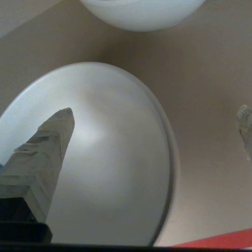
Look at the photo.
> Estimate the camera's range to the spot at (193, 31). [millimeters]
173 mm
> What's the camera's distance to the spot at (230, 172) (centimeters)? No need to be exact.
14 cm
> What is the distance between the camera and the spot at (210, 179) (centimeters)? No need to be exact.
14 cm
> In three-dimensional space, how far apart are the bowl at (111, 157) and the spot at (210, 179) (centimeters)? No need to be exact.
7 cm
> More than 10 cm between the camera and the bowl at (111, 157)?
yes
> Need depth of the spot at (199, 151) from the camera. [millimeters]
149 mm
